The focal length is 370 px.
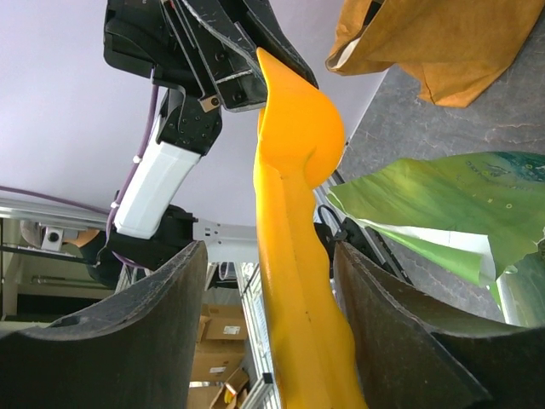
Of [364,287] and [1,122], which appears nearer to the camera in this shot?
[364,287]

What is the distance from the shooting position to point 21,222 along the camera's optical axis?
2.766ft

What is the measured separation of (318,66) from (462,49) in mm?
358

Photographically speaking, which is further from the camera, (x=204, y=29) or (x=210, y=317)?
(x=210, y=317)

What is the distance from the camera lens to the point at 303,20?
726 millimetres

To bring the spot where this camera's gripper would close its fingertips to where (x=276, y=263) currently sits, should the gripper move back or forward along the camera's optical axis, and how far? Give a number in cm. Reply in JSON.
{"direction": "back", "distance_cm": 3.0}

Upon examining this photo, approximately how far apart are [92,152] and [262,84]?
26.27 inches

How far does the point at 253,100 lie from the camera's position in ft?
0.830

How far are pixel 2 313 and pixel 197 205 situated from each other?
518.6 centimetres

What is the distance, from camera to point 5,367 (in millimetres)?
42

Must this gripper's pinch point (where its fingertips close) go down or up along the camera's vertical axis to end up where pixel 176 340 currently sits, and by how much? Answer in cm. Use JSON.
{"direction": "down", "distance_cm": 2.0}

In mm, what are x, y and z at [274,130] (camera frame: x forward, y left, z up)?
(163, -1, 33)

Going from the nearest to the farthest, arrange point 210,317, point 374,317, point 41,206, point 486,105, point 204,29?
1. point 374,317
2. point 204,29
3. point 486,105
4. point 41,206
5. point 210,317

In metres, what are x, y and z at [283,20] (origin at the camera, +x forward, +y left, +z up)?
(0.716, -0.021, 0.361)

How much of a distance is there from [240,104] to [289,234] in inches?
6.36

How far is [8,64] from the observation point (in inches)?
25.43

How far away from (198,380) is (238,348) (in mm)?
448

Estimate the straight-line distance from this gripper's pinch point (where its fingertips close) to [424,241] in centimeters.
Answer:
12.5

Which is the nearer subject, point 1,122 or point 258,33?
point 258,33

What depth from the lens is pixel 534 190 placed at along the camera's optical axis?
26.9 cm

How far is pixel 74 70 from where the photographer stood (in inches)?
26.61

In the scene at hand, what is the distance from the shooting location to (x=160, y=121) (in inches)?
15.52

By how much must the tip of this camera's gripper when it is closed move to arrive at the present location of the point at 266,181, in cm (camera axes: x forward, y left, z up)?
(0.0, 0.1, 2.7)

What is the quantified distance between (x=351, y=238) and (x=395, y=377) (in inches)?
26.93

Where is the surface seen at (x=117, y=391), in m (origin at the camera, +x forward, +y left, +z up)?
(0.064, 0.027, -0.033)

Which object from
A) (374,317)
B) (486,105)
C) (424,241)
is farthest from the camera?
(486,105)

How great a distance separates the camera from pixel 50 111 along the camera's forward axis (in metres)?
0.712
